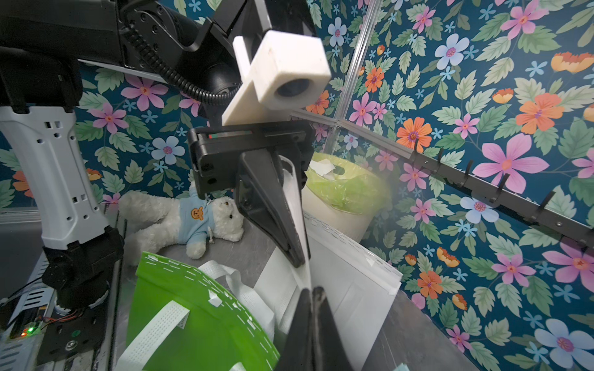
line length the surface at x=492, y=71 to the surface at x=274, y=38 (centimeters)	67.9
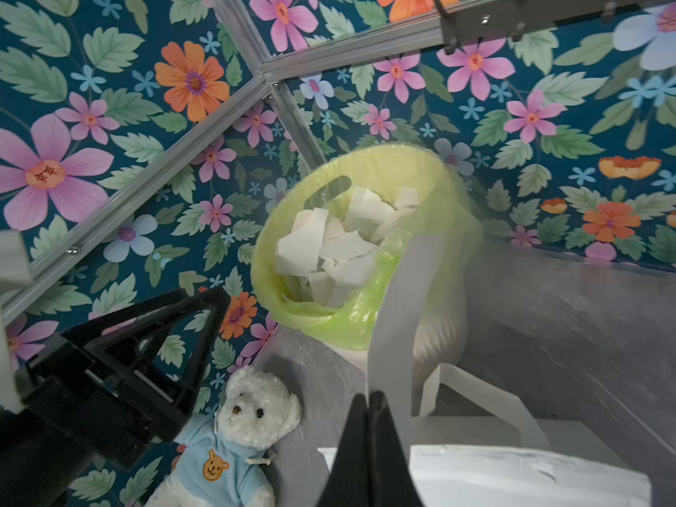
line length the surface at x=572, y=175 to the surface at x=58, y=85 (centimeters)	73.3
